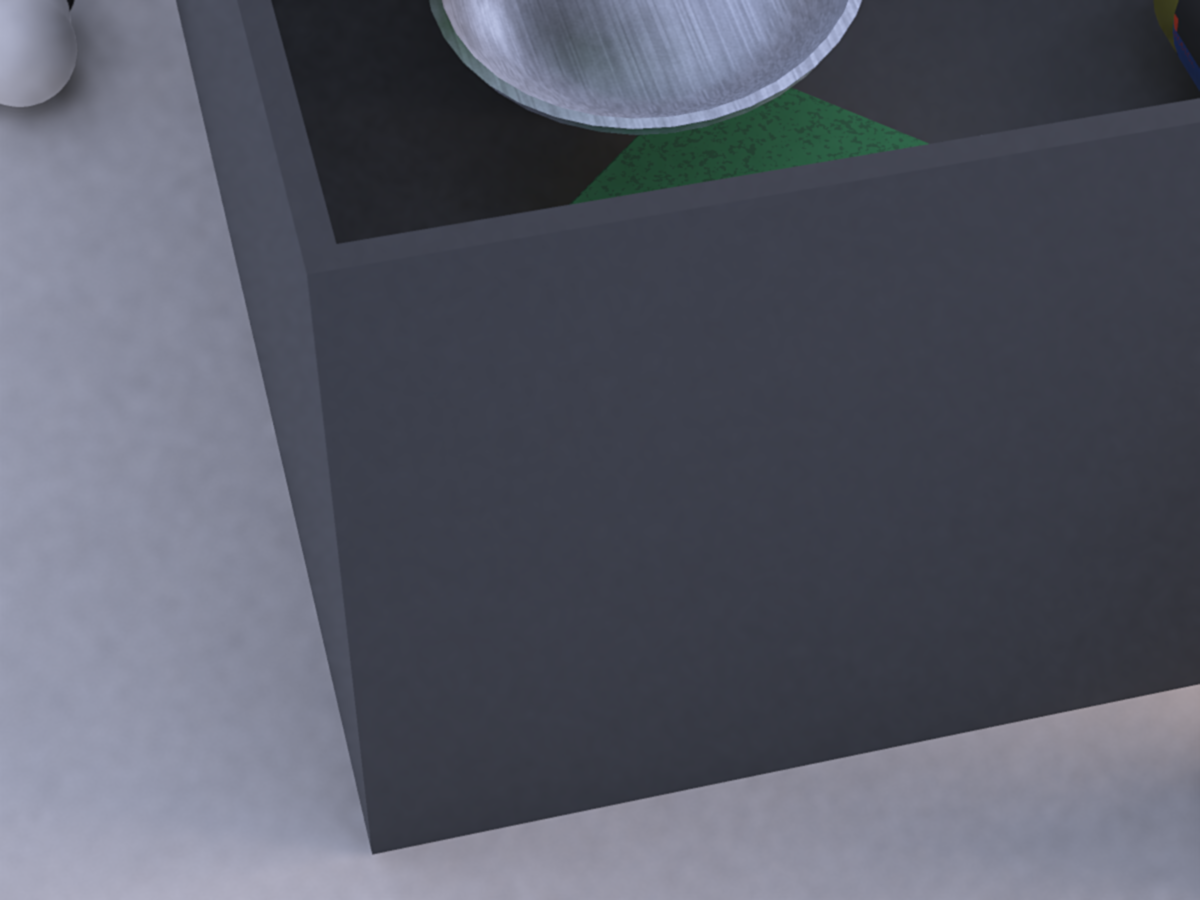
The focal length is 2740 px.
### Tell me the distance from the camera to pixel x=699, y=664. In centimeters, please.
56.2

### Give the depth of pixel x=610, y=291 relative to the camera. In centimeters, please.
47.8

### Tell which is farther away: pixel x=937, y=204 or pixel x=205, y=42.
pixel x=205, y=42

